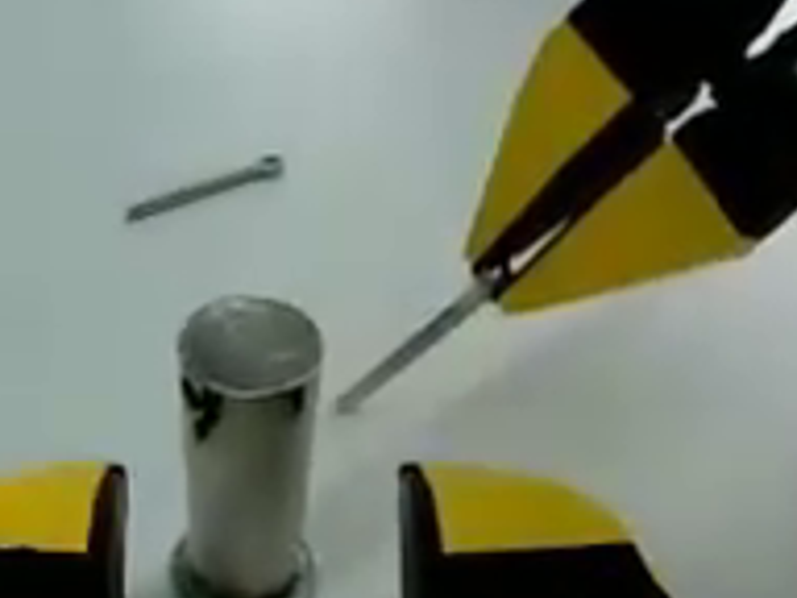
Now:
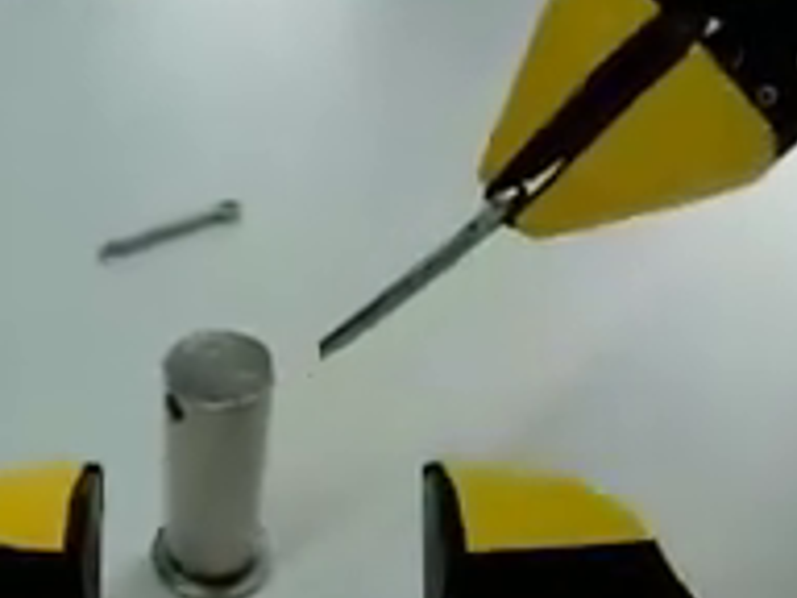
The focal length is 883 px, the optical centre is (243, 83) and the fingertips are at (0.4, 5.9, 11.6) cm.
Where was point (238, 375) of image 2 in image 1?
[272, 356]
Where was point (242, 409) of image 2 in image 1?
[281, 400]
